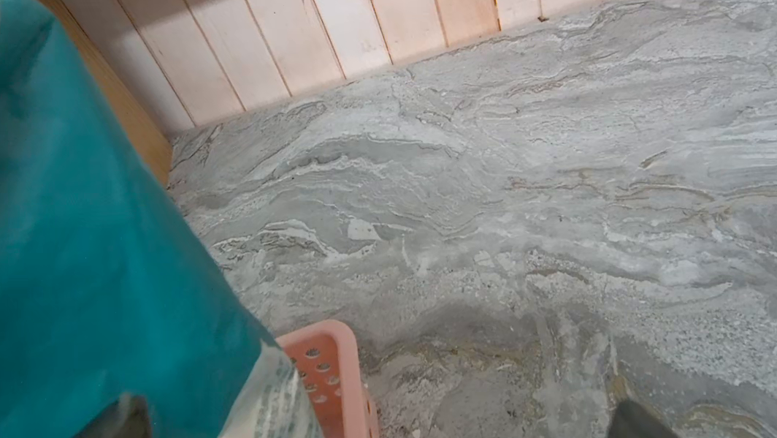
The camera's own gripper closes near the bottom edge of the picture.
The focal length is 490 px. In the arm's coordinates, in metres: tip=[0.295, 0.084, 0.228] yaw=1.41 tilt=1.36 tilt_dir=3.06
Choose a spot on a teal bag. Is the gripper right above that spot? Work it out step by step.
Teal bag: at (13, 287)
Spot straight below the gripper: below the image
Error right in the image ~ -0.058 m
Error up in the image ~ 0.015 m
Image right, in the arm's axes = (cos(yaw), sin(yaw)) = (cos(1.41), sin(1.41)) = (0.160, 0.987)
Image up, in the arm's axes = (-sin(yaw), cos(yaw)) = (-0.987, 0.160)
Move = error right * image right + error up * image up = -0.058 * (0.160, 0.987) + 0.015 * (-0.987, 0.160) = (-0.024, -0.055) m
Goal = tip + move = (0.295, 0.084) + (-0.024, -0.055) = (0.271, 0.029) m
Length of the move = sqrt((-0.024)**2 + (-0.055)**2) = 0.060 m
Lined up (within 0.02 m)? 0.060 >= 0.02, so no
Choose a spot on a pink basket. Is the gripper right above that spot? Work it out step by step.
Pink basket: at (320, 348)
Spot straight below the gripper: below the image
Error right in the image ~ -0.092 m
Error up in the image ~ 0.110 m
Image right, in the arm's axes = (cos(yaw), sin(yaw)) = (cos(1.41), sin(1.41)) = (0.160, 0.987)
Image up, in the arm's axes = (-sin(yaw), cos(yaw)) = (-0.987, 0.160)
Move = error right * image right + error up * image up = -0.092 * (0.160, 0.987) + 0.110 * (-0.987, 0.160) = (-0.123, -0.073) m
Goal = tip + move = (0.295, 0.084) + (-0.123, -0.073) = (0.172, 0.011) m
Length of the move = sqrt((-0.123)**2 + (-0.073)**2) = 0.143 m
Lined up (within 0.02 m)? 0.143 >= 0.02, so no
